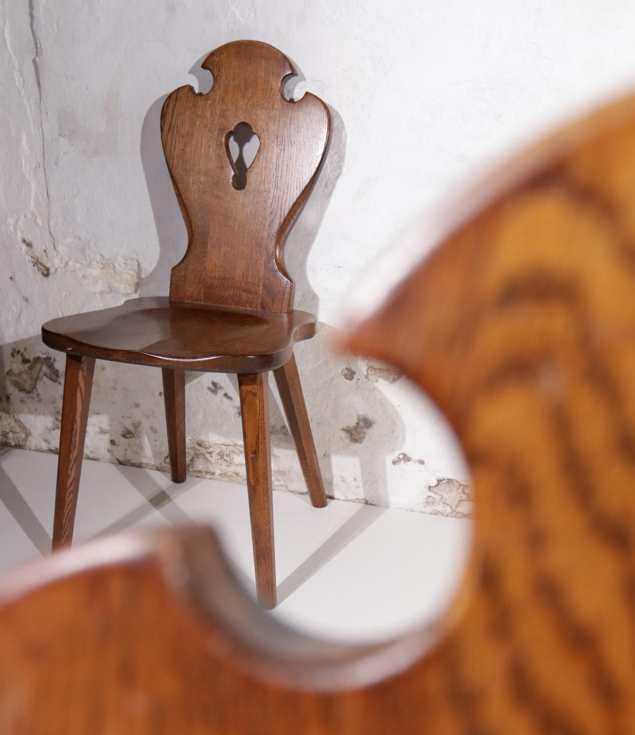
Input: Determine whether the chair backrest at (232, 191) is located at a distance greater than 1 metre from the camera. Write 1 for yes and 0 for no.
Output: 1
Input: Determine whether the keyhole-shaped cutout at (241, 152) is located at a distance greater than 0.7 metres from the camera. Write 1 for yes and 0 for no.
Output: 1
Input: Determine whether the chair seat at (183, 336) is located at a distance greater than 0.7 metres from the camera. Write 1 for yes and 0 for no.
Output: 1
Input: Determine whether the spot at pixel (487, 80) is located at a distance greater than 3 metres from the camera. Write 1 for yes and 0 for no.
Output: 0
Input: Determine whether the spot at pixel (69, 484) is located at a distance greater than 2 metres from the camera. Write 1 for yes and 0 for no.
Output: 0
